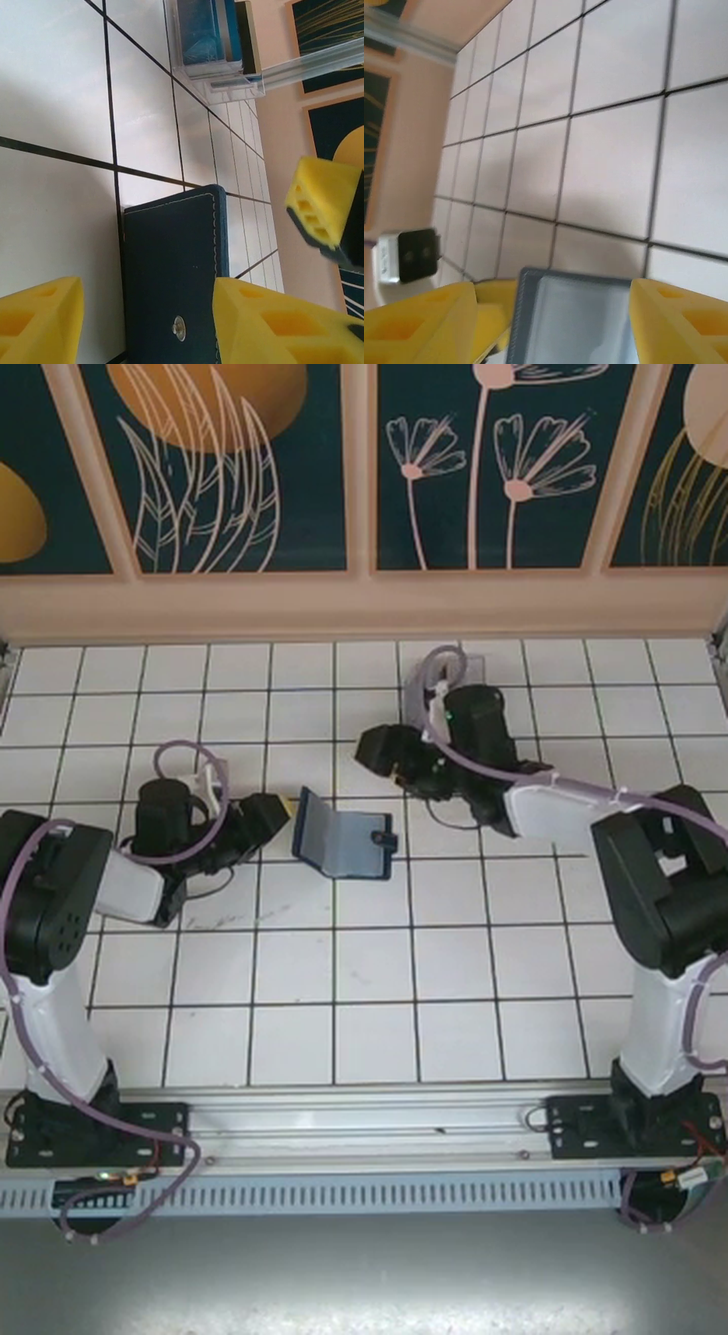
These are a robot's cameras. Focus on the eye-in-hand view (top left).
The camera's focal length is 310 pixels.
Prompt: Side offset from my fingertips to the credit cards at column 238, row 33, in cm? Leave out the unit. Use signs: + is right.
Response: +9.3

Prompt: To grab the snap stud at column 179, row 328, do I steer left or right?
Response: right

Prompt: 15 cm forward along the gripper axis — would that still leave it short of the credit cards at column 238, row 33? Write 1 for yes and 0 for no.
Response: 1

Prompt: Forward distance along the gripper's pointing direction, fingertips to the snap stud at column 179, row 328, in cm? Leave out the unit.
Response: 1.3

